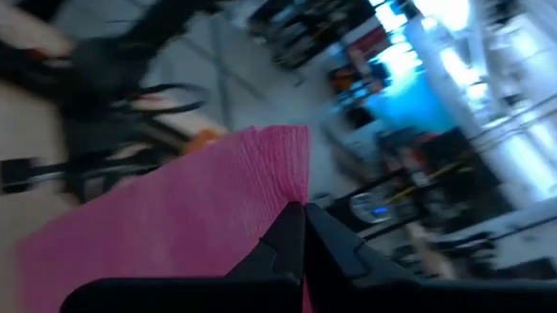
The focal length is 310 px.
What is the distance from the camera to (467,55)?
414.3 cm

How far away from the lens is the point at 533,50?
3.78 m

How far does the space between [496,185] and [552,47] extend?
7.535ft

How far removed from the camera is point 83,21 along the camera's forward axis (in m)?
1.96

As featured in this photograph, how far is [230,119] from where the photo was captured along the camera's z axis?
2.69 meters

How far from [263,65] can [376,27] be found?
1.81 m

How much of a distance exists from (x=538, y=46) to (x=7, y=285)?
5085mm

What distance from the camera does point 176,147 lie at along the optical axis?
72.2 centimetres

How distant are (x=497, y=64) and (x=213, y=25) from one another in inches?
141.45

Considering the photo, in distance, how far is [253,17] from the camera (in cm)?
423.1

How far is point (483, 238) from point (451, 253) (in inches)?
18.35

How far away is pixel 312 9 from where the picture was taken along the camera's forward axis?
13.926 ft

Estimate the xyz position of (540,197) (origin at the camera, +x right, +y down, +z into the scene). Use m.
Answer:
(3.137, 0.496, 3.699)

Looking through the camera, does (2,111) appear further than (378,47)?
No

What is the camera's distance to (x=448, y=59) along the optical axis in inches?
167.77

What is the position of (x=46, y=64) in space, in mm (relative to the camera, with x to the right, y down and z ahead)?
(-426, -169, 551)

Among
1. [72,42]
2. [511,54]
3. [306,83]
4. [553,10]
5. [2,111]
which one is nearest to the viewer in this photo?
[2,111]

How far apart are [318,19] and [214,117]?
2607 millimetres

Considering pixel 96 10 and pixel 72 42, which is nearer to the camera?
pixel 72 42

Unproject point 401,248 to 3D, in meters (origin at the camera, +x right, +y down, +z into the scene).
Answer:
(1.086, 0.808, 2.708)

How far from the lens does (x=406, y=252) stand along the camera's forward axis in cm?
262.8

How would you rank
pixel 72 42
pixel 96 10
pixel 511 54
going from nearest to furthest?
pixel 72 42 < pixel 96 10 < pixel 511 54

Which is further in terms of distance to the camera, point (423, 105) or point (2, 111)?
point (423, 105)
